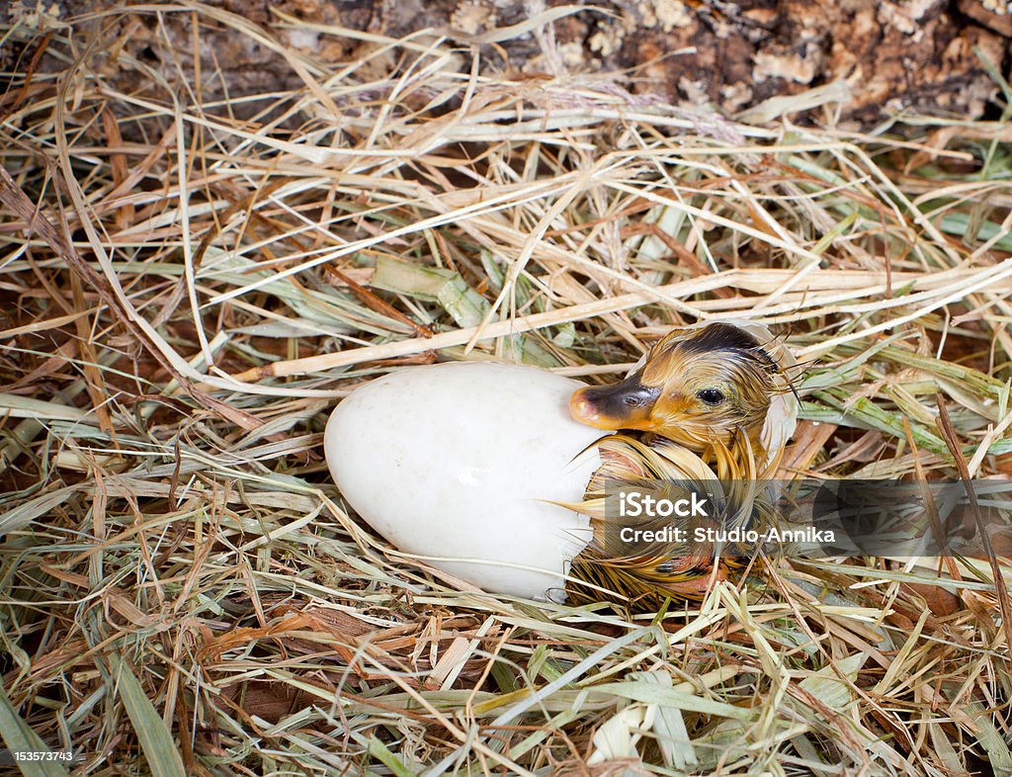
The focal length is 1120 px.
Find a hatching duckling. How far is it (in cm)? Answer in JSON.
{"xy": [687, 445], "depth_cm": 21.4}
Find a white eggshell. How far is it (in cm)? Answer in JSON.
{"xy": [468, 470], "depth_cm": 20.6}
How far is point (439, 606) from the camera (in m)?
0.22
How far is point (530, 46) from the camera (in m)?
0.27
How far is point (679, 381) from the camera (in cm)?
20.5
